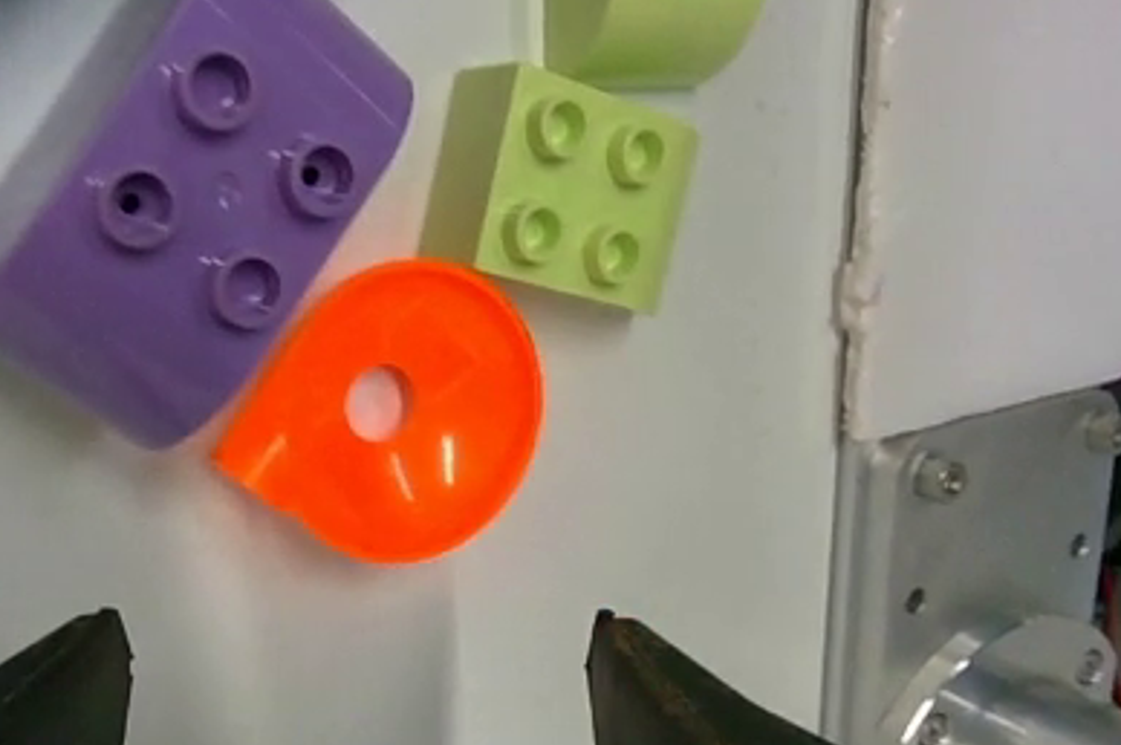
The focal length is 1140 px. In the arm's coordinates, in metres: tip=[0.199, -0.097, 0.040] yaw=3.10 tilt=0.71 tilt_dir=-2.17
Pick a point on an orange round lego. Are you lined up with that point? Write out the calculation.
Orange round lego: pixel (405, 489)
Going straight down, the gripper lands at: (255, 552)
Error right in the image ≈ 0.022 m
Error up in the image ≈ 0.012 m
Image right, in the arm's axes = (cos(yaw), sin(yaw)) = (cos(3.10), sin(3.10)) = (-0.999, 0.042)
Image up, in the arm's axes = (-sin(yaw), cos(yaw)) = (-0.042, -0.999)
Move = error right · image right + error up · image up = 0.022 · (-0.999, 0.042) + 0.012 · (-0.042, -0.999) = (-0.022, -0.011) m
New position = tip + move = (0.199, -0.097) + (-0.022, -0.011) = (0.177, -0.108) m
Distance to move = √((-0.022)² + (-0.011)²) = 0.025 m
Lined up (within 0.02 m)? 0.025 ≥ 0.02, so no
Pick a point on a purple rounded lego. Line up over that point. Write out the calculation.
Purple rounded lego: pixel (137, 272)
Going straight down, the gripper lands at: (255, 552)
Error right in the image ≈ -0.024 m
Error up in the image ≈ 0.049 m
Image right, in the arm's axes = (cos(yaw), sin(yaw)) = (cos(3.10), sin(3.10)) = (-0.999, 0.042)
Image up, in the arm's axes = (-sin(yaw), cos(yaw)) = (-0.042, -0.999)
Move = error right · image right + error up · image up = -0.024 · (-0.999, 0.042) + 0.049 · (-0.042, -0.999) = (0.022, -0.050) m
New position = tip + move = (0.199, -0.097) + (0.022, -0.050) = (0.221, -0.147) m
Distance to move = √(0.022² + (-0.050)²) = 0.055 m
Lined up to begin with (within 0.02 m)? 0.055 ≥ 0.02, so no
